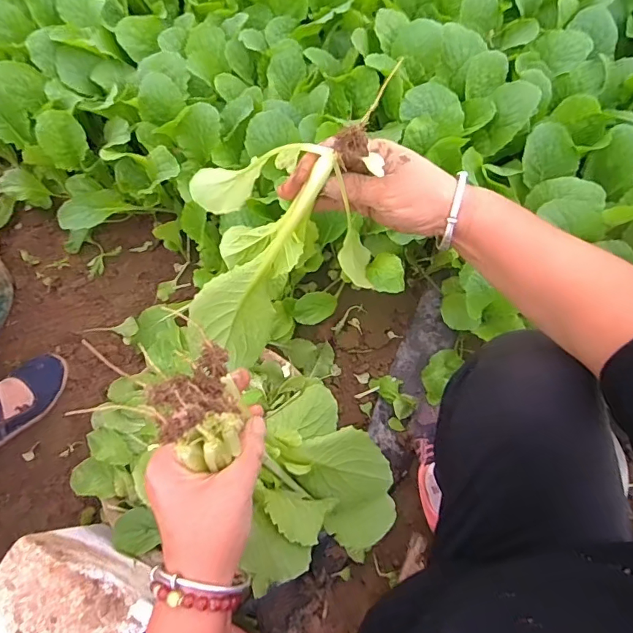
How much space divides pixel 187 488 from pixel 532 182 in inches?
29.00

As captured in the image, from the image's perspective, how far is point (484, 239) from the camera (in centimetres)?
36.4

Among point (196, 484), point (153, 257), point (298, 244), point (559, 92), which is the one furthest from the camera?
point (153, 257)

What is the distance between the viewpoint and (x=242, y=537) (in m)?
0.287

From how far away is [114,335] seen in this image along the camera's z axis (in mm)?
900

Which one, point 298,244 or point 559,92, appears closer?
point 298,244

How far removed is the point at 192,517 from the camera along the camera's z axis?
27.3cm

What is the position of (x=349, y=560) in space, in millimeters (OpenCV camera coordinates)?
(54, 399, 734)

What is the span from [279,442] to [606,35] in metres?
1.000

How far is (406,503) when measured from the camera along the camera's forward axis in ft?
2.501

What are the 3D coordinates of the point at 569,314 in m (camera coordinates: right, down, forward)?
(0.196, -0.001, 0.353)

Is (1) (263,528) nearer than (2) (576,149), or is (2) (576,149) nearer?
(1) (263,528)

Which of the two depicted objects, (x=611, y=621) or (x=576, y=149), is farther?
(x=576, y=149)

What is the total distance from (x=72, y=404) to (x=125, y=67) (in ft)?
2.194

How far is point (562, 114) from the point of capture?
795mm

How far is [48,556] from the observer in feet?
1.711

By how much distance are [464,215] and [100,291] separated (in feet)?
2.691

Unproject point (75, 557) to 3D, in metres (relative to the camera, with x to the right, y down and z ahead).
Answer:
(-0.288, 0.289, 0.540)

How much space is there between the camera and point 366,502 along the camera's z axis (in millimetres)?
462

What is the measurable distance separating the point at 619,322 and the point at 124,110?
3.003 ft

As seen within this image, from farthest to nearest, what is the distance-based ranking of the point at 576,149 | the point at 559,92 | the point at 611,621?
the point at 559,92 > the point at 576,149 > the point at 611,621

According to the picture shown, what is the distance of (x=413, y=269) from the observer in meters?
0.916

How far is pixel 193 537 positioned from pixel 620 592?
231 mm
